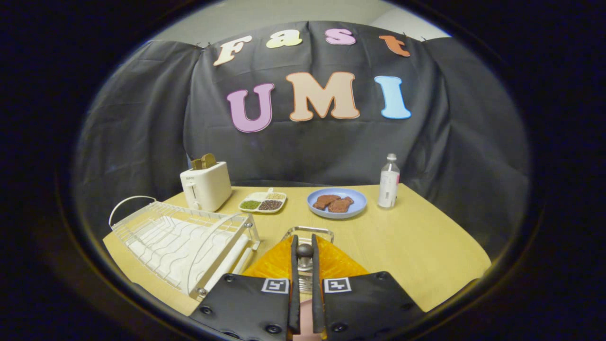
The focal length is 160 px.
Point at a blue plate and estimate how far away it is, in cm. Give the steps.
Location: (356, 197)
Opposite edges: (307, 203), (366, 203)
Size in the image = 366 - 307 = 59 px
True size: about 21.0 cm
Distance from the camera = focal length * true size / size in the image = 160 * 21.0 / 59 = 56.9 cm
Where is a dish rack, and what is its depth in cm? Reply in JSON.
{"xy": [188, 243], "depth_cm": 28.0}
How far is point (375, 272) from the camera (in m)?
0.234
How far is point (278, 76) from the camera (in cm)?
68.8
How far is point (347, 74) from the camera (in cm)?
64.8
